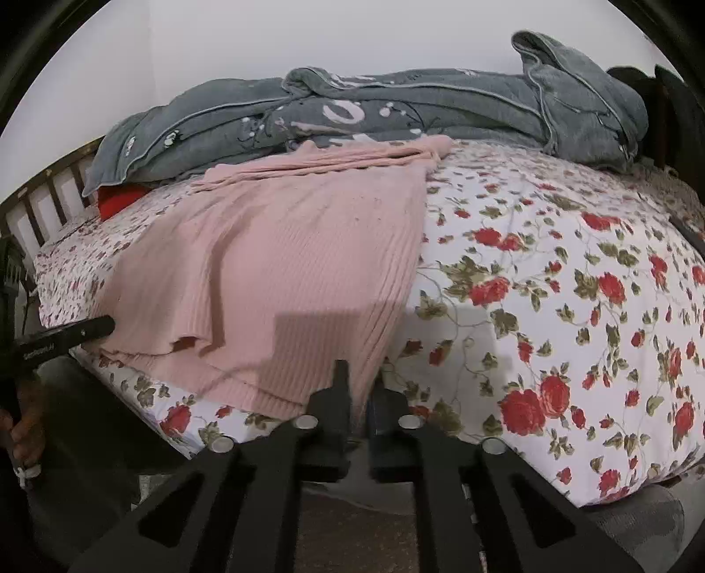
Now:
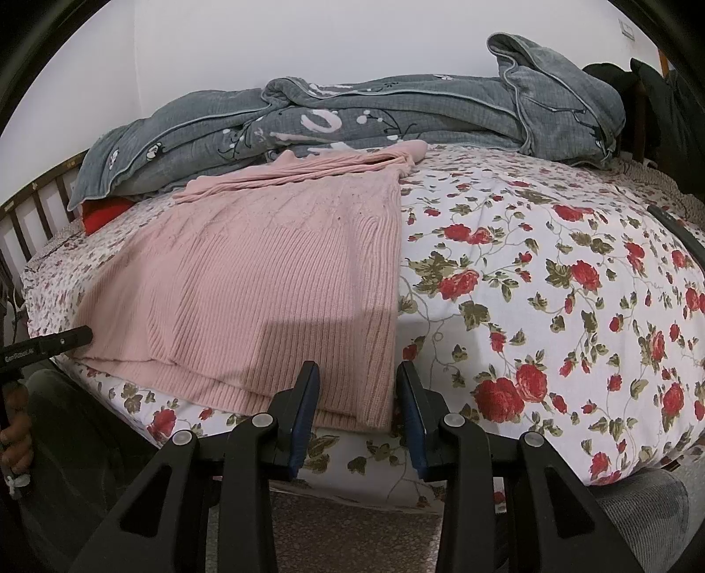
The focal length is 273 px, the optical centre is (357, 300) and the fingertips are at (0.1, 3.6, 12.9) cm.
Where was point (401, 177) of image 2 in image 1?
[428, 174]
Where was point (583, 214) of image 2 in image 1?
[610, 224]
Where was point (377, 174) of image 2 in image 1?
[403, 169]
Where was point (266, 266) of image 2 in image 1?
[286, 259]
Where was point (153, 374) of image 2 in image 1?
[167, 367]
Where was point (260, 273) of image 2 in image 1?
[279, 265]
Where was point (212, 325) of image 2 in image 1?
[231, 319]
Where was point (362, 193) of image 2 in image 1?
[387, 189]
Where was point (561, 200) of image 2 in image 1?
[588, 207]
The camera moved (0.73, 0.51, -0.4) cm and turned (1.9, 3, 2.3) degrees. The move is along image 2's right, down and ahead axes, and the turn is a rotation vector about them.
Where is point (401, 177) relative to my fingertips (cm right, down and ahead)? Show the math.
In image 1: (428, 174)
Lens distortion: too large to triangulate
Depth ≈ 24.2 cm
Right of the camera ≈ 4.2 cm
Down from the camera ≈ -11.9 cm
Offset = (right, down, depth) - fingertips = (4.2, -11.9, 24.2) - (0.1, 3.6, 12.9) = (4.1, -15.5, 11.3) cm
Between the fingers? no
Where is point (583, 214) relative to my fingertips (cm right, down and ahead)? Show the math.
In image 1: (610, 224)
Lens distortion: too large to triangulate
Depth ≈ 13.7 cm
Right of the camera ≈ 16.0 cm
Down from the camera ≈ -6.1 cm
Offset = (right, down, depth) - fingertips = (16.0, -6.1, 13.7) - (0.1, 3.6, 12.9) = (15.9, -9.7, 0.8) cm
Between the fingers? no
